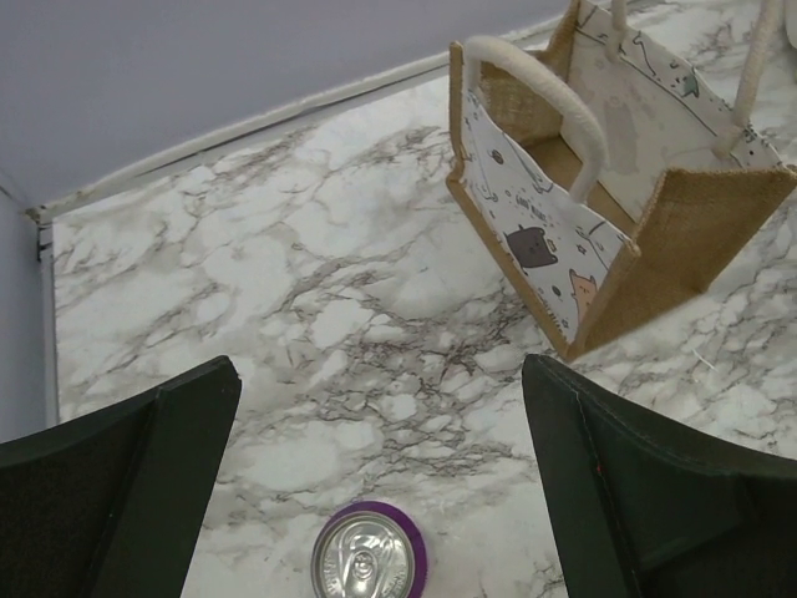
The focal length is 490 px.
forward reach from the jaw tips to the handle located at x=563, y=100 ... 12.8cm
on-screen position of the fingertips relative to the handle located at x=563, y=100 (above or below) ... below
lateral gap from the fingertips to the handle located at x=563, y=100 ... 8.0cm right
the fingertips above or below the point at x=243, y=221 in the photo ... below
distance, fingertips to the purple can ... 15.6cm
